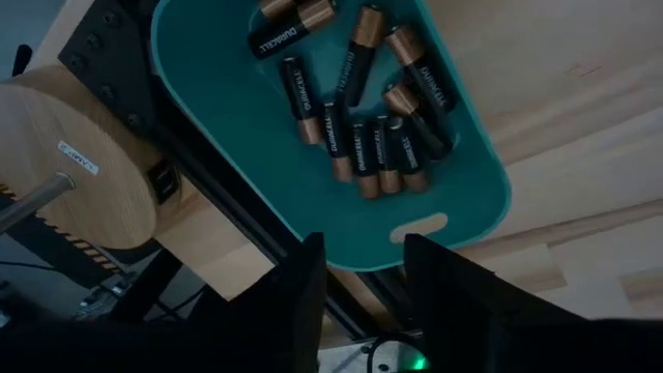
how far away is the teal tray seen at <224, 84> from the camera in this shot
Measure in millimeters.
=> 161mm
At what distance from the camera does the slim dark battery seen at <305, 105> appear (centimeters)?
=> 18.5cm
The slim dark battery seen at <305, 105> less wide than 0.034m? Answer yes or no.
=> yes
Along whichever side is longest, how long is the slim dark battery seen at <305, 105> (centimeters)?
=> 4.8cm
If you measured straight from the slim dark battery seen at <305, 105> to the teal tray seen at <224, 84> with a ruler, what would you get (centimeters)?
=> 4.4cm
